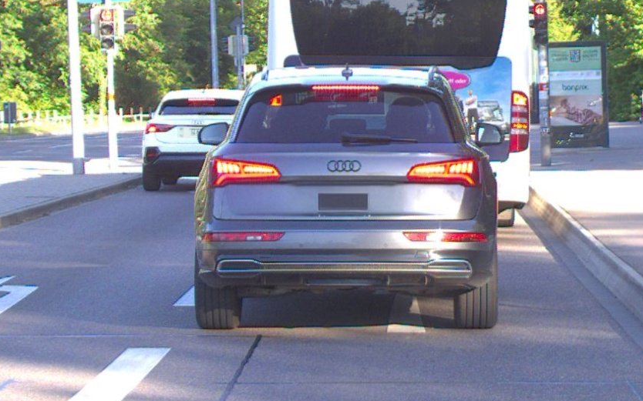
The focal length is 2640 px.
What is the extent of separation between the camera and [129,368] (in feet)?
47.6

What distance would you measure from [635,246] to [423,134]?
21.9 feet

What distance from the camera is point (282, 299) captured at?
53.6ft

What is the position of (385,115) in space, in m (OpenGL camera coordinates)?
(0.38, 0.50, -15.80)

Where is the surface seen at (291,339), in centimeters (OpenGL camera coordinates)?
(-18, -84, -1606)

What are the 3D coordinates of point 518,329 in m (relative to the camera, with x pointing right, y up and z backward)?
(1.22, -0.80, -16.32)

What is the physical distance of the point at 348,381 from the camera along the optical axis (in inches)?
542

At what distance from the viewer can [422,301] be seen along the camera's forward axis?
1632cm

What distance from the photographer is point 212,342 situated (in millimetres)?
16012

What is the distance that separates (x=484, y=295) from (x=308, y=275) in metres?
1.18

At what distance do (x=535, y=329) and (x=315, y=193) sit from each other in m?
1.87

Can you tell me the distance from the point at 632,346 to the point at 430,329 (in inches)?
60.7

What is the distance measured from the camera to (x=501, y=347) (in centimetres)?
1554

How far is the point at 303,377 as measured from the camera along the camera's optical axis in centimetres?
1398

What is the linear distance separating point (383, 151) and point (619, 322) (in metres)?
2.44

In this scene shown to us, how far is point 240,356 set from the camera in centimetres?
1510

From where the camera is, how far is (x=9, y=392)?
43.6 ft
